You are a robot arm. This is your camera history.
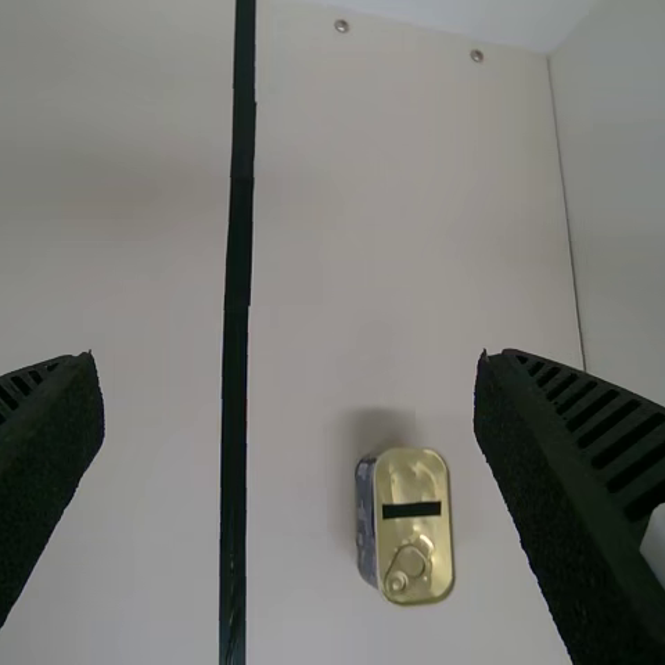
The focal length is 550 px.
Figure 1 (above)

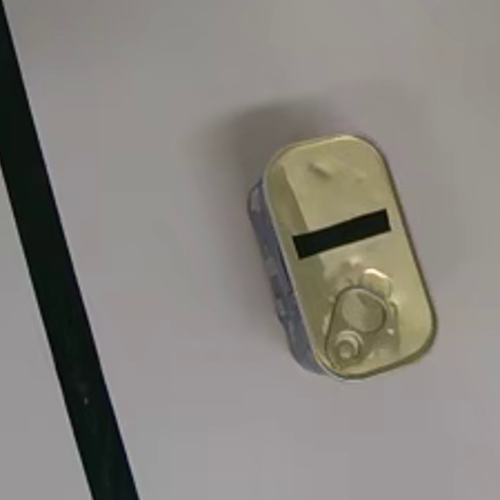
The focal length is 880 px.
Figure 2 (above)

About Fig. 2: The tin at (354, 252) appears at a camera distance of 365 millimeters.
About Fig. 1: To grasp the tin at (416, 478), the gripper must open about 66 millimeters.
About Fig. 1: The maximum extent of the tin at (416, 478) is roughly 100 millimeters.
